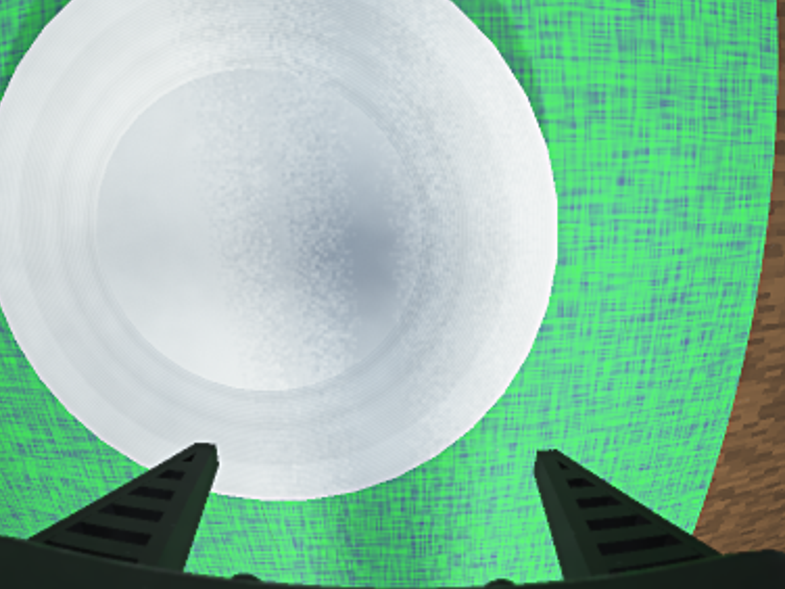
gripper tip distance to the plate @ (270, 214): 5 inches.
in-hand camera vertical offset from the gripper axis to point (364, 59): Up: 3 inches.
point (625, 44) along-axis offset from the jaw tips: 5 inches.
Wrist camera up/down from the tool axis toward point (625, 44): Up.
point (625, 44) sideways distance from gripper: Right: 4 inches.
